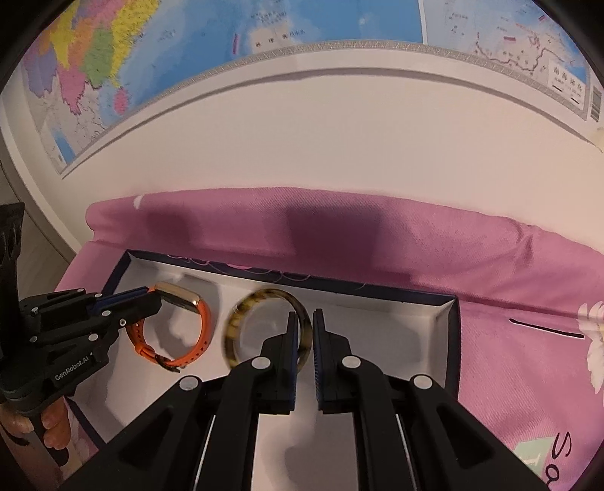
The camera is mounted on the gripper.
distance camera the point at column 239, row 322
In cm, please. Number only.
15.1
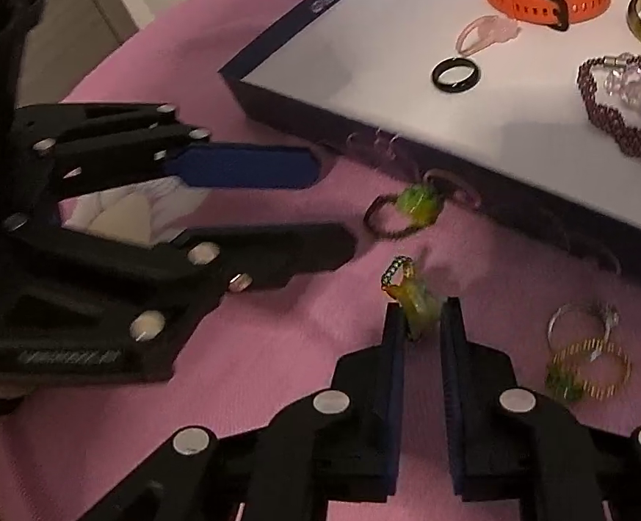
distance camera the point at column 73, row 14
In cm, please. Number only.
104.9
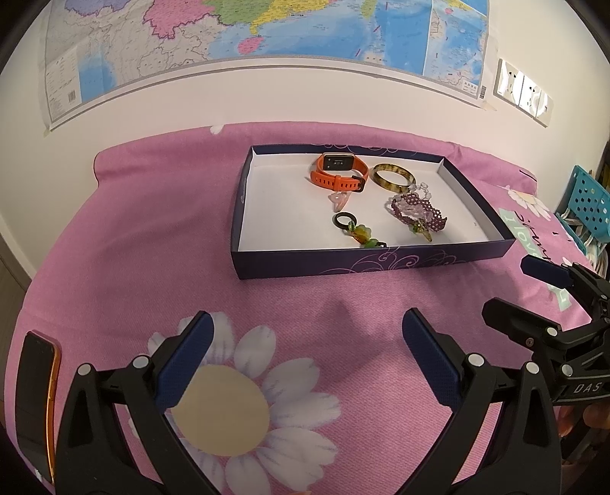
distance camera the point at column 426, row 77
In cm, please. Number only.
28.0
